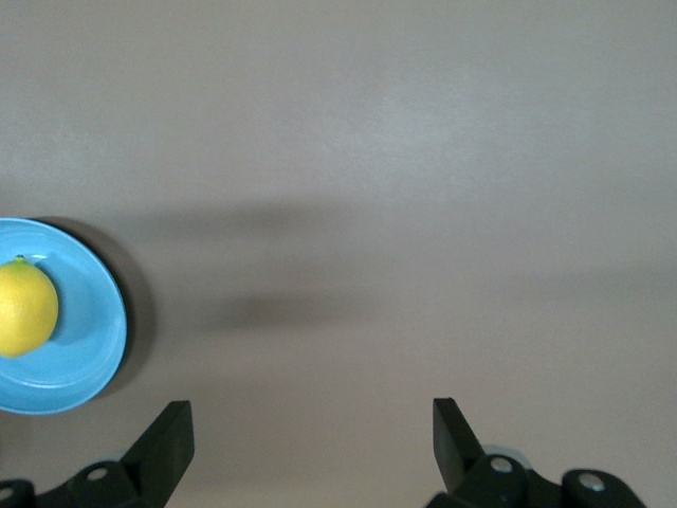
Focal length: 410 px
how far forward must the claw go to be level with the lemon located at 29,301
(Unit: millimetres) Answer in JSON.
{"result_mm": 200}

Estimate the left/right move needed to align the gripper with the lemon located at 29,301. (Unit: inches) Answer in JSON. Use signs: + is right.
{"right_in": -10.4}

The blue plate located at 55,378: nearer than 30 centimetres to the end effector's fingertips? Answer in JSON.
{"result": false}

